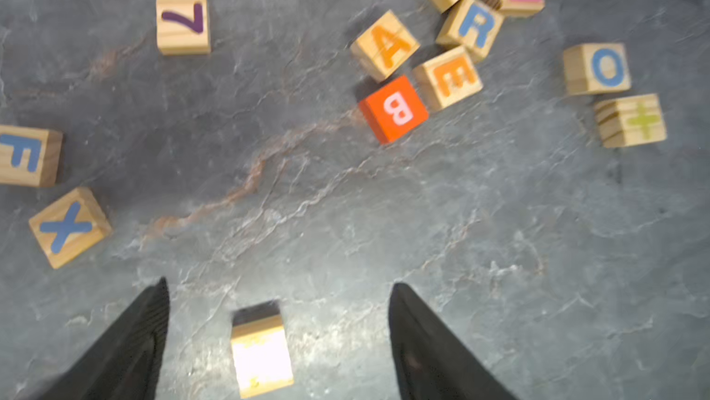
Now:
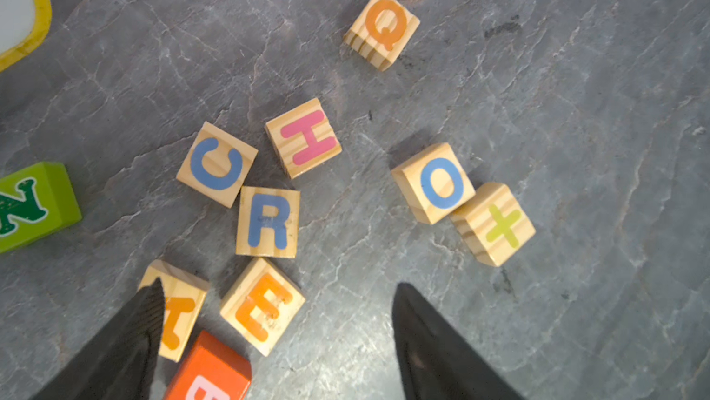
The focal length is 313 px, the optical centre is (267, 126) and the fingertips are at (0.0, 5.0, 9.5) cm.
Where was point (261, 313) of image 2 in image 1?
[450, 79]
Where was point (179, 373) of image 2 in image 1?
[384, 85]
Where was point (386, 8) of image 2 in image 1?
out of view
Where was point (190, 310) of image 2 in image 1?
[406, 51]
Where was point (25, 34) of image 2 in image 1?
out of view
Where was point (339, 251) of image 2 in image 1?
[504, 84]
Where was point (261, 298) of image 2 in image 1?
[454, 70]
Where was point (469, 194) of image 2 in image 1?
[625, 86]
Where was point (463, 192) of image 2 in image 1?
[622, 81]
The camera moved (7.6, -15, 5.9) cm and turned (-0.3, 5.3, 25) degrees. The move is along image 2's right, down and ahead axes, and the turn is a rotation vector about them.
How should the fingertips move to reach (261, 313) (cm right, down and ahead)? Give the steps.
Same point in image 1: (450, 79)
Lens distortion: small
Corrected for the turn = (450, 79) rotated by (0.3, -5.3, -25) degrees = (379, 16)
Shift in y = 16 − 313 = -297 px
Pixels from centre = 16 − 126 = -110 px
Depth = (focal length × move down − pixels from centre × move ahead) ÷ shift = (313 × (-15) − (-110) × 5.9) ÷ (-297) = (-4695 − (-649)) ÷ (-297) = -4046 ÷ (-297) = 13.6 cm
Right of the camera ≈ -0.3 cm
Down from the camera ≈ 7.6 cm
Offset = (right, down, depth) − fingertips = (-0.3, 7.6, 13.6) − (0.0, 5.0, 9.5) = (-0.3, 2.6, 4.1) cm
Is that point where the fingertips would close? no
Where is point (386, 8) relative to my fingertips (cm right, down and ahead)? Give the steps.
Same point in image 1: out of view, so can't triangulate
Depth ≈ 17.2 cm
Right of the camera ≈ 6.5 cm
Down from the camera ≈ -6.1 cm
Offset = (right, down, depth) − fingertips = (6.5, -6.1, 17.2) − (0.0, 5.0, 9.5) = (6.5, -11.1, 7.7) cm
Is that point where the fingertips would close? no
